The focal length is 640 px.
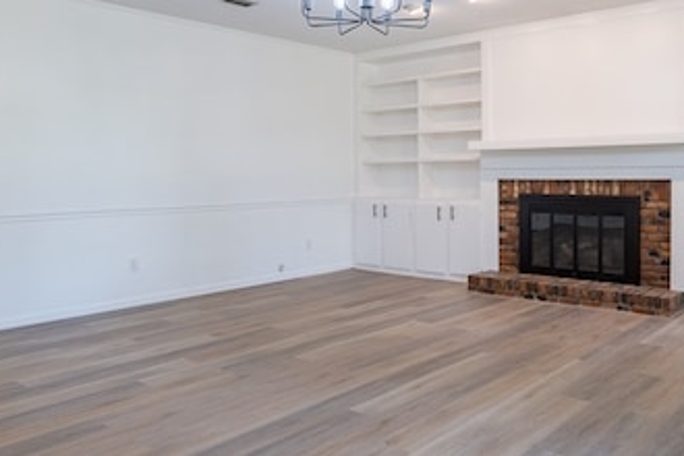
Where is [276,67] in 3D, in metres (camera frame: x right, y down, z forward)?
(-0.71, -1.81, 7.15)

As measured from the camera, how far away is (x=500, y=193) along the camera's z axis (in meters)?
6.56

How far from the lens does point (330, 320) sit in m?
5.31

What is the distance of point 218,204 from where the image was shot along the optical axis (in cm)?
672

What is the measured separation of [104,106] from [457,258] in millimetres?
3807

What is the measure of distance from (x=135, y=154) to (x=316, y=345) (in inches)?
106

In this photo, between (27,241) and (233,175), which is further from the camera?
(233,175)

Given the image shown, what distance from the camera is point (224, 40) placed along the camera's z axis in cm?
663

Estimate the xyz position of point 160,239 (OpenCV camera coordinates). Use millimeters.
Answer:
(-1690, 87, 6279)

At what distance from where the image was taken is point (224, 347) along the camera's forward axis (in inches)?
182

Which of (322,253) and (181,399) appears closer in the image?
(181,399)

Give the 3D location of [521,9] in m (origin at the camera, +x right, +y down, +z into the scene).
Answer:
(1.66, -2.02, 5.65)

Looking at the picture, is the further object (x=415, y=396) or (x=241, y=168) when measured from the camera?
(x=241, y=168)

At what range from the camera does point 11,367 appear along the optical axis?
4.33 metres

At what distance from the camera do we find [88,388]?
3.87 metres

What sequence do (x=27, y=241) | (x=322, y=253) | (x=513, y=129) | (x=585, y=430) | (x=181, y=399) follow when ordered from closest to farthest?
(x=585, y=430) < (x=181, y=399) < (x=27, y=241) < (x=513, y=129) < (x=322, y=253)

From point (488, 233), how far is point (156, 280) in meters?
3.33

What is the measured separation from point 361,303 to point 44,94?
3214mm

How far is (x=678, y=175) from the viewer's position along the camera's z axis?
5286mm

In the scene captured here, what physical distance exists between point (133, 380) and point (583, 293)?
12.2 feet

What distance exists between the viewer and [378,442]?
2.96 m

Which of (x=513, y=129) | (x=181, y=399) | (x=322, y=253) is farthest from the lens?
(x=322, y=253)

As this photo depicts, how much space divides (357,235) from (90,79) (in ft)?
11.9
